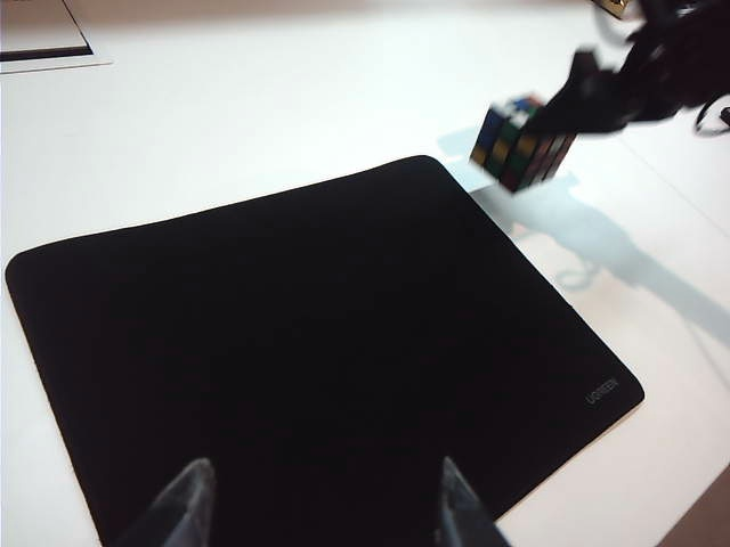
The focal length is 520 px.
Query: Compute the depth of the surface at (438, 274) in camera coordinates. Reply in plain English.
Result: That's 41.9 centimeters.
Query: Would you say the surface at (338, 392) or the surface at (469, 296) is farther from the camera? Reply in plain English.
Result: My answer is the surface at (469, 296).
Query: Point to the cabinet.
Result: I don't see a cabinet.
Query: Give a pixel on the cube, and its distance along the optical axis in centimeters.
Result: (521, 140), 42.4 centimeters
